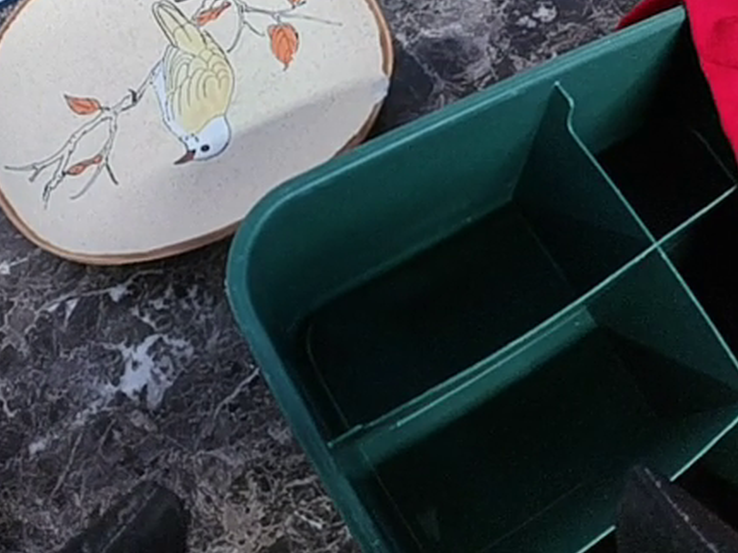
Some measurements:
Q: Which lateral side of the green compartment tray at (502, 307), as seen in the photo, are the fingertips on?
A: left
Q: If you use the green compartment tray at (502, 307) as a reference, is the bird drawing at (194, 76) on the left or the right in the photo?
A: left
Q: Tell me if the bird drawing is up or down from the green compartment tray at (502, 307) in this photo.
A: up
